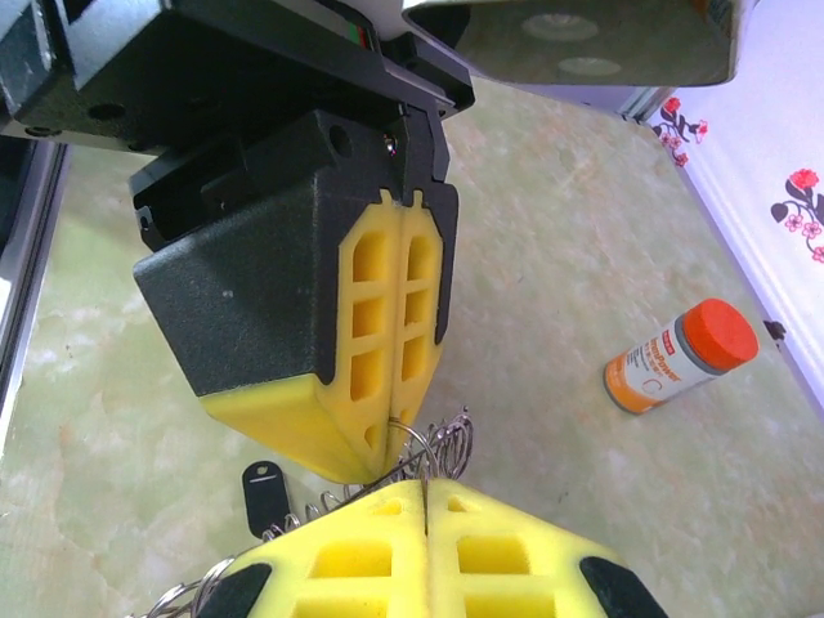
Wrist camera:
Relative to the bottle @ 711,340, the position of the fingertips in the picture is lower.
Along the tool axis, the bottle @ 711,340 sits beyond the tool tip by 24 centimetres.
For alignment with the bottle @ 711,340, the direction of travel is right.
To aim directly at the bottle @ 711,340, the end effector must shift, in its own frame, down.
